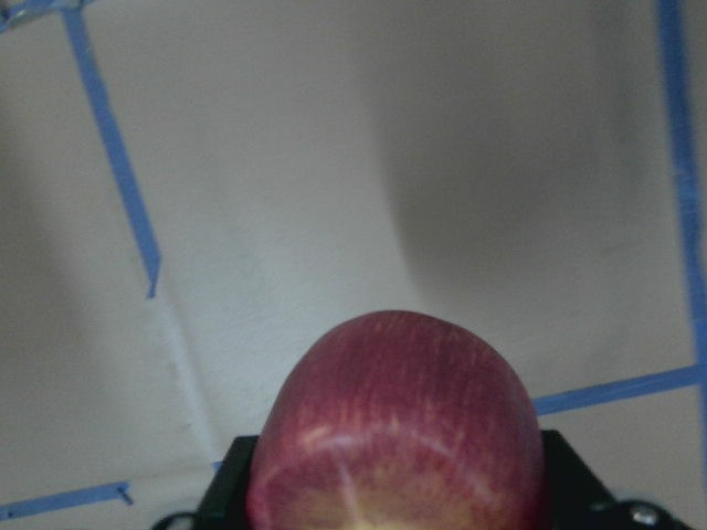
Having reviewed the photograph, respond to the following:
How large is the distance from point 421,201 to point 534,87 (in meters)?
0.067

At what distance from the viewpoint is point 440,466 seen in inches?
4.31

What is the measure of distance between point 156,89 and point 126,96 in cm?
1.5

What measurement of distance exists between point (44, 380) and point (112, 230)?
9.5 centimetres

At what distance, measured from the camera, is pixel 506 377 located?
0.139 metres

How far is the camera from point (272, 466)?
0.119m

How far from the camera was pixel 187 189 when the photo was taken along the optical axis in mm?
242

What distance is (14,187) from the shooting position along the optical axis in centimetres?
25.0

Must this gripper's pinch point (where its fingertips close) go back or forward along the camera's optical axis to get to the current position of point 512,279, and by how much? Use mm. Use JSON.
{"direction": "forward", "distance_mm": 78}

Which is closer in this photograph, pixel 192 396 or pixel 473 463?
pixel 473 463

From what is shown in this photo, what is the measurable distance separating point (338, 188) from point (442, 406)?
14.0cm

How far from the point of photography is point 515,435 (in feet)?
0.395

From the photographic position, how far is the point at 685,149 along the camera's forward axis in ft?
0.715

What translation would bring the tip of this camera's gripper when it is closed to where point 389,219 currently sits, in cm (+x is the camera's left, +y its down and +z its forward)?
(-0.4, -7.9, 7.7)

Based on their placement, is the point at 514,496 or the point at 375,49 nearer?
the point at 514,496

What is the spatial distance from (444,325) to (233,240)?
13.3 centimetres

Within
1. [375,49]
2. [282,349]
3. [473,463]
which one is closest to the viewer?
[473,463]

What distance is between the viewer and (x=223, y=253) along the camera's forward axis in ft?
0.814

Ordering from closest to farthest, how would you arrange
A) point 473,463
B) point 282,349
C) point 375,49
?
point 473,463, point 375,49, point 282,349

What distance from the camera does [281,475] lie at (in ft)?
0.383

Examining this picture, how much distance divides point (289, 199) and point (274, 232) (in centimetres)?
1.8

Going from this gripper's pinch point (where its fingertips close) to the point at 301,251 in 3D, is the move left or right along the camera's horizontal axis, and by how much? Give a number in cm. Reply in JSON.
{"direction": "left", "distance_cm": 3.8}

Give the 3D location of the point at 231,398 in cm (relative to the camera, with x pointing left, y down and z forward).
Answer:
(6.4, 6.9, 26.6)

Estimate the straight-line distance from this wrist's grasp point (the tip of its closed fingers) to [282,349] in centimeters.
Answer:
11.0

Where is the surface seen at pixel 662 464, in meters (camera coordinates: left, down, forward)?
(-0.152, 0.099, 0.253)

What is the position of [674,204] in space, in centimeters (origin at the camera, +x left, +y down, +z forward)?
(-13.9, -2.6, 22.4)

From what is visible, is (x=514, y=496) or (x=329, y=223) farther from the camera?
(x=329, y=223)
